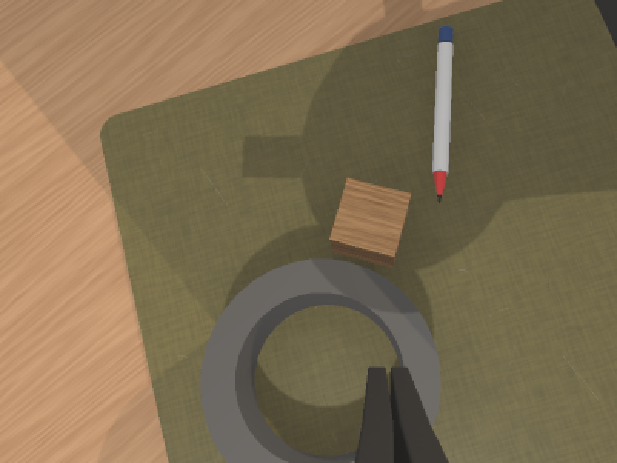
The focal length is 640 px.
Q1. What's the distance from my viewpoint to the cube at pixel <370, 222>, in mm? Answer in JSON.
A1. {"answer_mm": 316}

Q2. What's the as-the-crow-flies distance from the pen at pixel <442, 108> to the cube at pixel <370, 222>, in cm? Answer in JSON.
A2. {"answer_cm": 8.6}

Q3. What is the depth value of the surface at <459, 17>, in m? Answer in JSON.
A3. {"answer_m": 0.374}

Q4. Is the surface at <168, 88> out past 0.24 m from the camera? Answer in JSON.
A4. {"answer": true}

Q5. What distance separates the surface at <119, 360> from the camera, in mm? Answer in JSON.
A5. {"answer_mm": 349}

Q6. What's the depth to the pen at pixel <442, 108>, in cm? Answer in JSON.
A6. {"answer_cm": 35.2}

